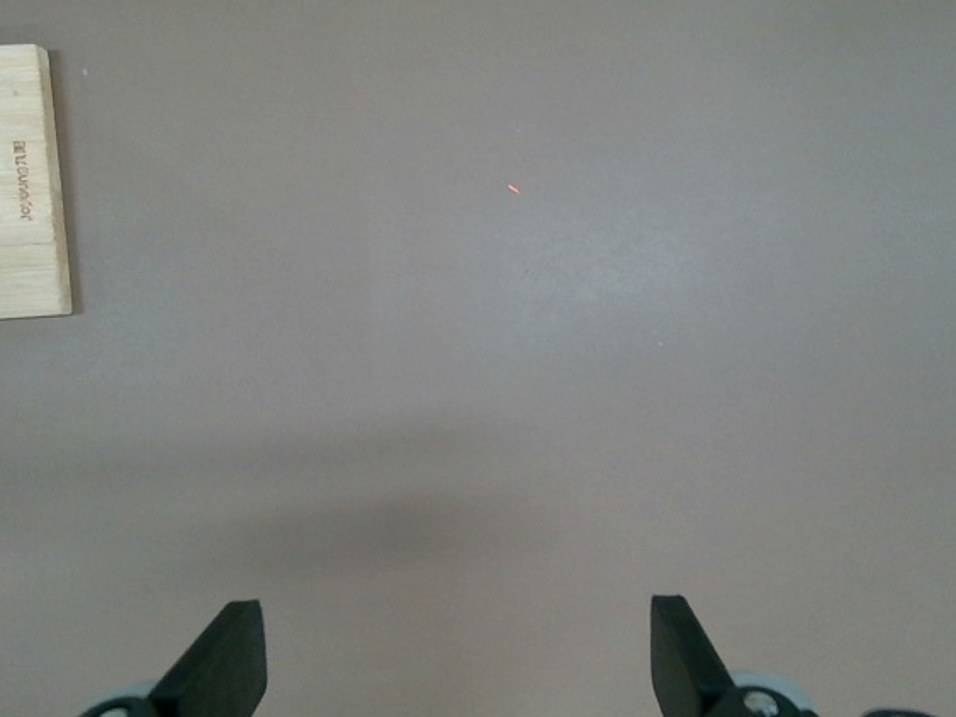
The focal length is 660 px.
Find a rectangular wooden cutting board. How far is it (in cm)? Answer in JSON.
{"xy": [9, 203], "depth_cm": 57.7}
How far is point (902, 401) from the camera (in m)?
0.608
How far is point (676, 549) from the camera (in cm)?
61.6
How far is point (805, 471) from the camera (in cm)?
61.2
